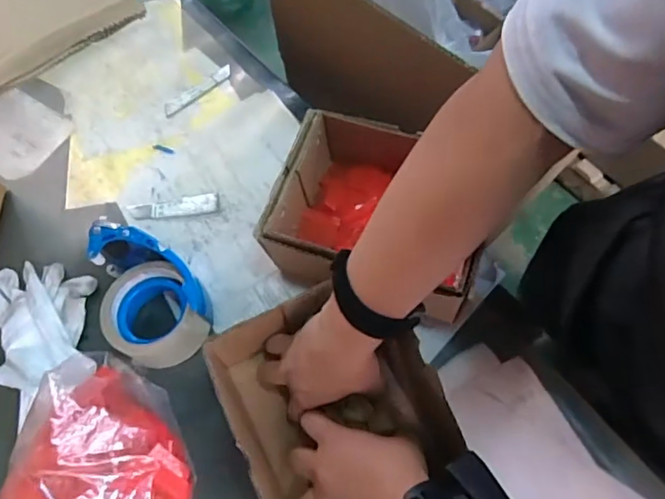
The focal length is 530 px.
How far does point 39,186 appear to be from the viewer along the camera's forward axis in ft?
2.124

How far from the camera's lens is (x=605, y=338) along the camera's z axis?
0.492 m

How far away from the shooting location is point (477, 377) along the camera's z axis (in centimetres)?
50.7

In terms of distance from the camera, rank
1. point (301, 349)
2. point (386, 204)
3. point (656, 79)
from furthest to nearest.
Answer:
point (301, 349) > point (386, 204) > point (656, 79)

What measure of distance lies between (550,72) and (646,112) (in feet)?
0.150

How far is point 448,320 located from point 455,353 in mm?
33

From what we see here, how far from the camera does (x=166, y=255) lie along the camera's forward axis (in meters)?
0.530

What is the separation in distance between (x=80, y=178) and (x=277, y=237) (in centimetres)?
31.1

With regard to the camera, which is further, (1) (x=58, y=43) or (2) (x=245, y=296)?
(2) (x=245, y=296)

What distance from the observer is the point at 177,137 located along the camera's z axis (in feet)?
2.176

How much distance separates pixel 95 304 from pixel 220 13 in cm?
145.3

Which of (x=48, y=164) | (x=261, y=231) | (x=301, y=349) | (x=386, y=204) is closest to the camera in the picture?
(x=386, y=204)

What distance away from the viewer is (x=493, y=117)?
0.282 metres

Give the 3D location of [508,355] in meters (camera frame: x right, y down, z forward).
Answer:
(0.170, 0.103, 0.513)

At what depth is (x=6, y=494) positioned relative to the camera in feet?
1.411

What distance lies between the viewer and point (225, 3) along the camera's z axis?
1777 millimetres

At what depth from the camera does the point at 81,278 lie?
578 mm

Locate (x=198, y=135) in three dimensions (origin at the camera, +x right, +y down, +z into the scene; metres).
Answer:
(-0.166, -0.141, 0.660)

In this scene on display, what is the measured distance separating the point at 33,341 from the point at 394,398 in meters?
0.359

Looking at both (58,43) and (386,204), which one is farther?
(386,204)

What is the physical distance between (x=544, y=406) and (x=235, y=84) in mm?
512

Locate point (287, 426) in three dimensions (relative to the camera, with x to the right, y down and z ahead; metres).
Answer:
(-0.043, 0.167, 0.503)

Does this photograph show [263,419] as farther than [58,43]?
Yes
